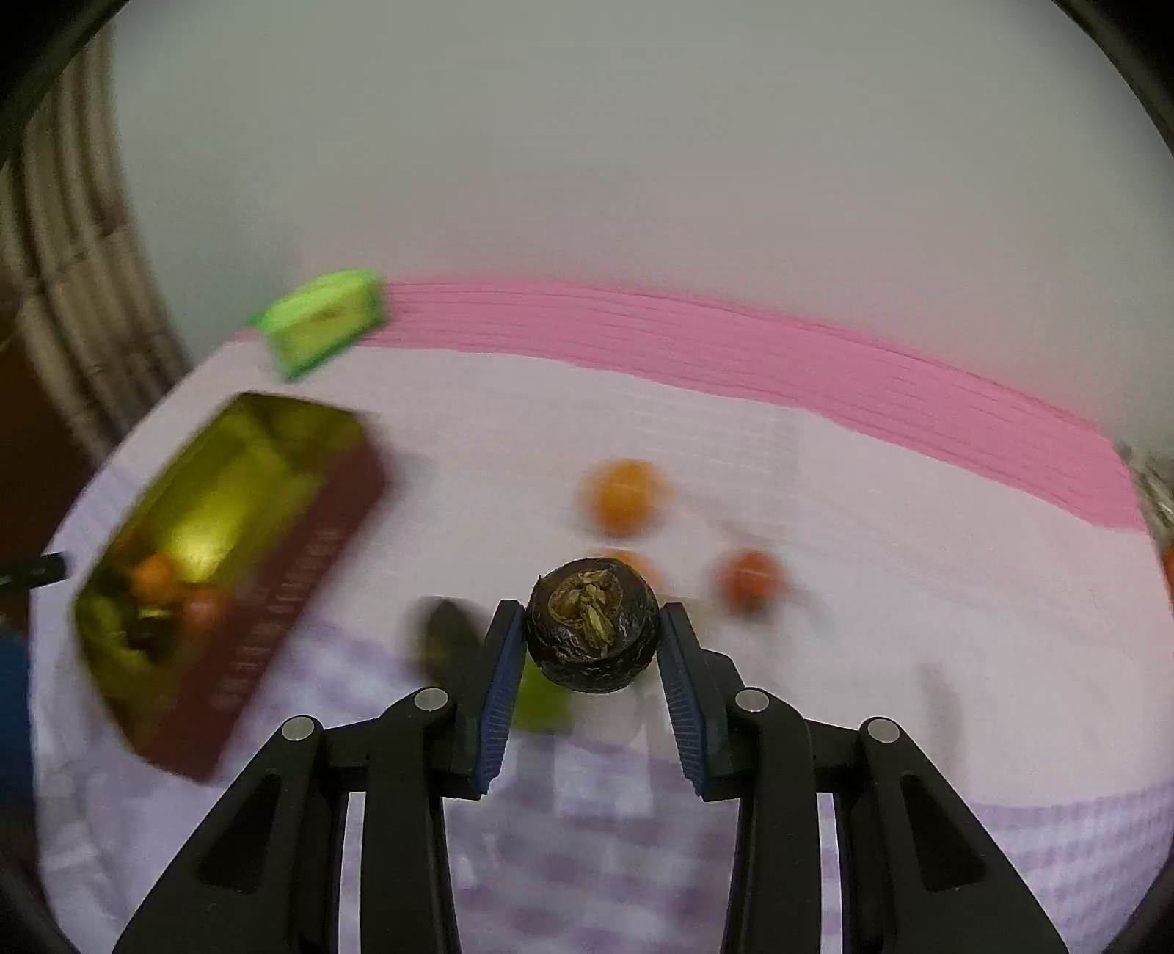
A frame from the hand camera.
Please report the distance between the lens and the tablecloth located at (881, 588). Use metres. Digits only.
0.201
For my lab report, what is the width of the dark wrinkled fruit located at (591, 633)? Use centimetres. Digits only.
3.4
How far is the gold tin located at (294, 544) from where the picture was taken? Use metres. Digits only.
0.192
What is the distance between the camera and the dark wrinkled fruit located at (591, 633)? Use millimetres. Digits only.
105
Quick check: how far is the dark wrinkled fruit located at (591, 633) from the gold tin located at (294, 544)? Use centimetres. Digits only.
17.2
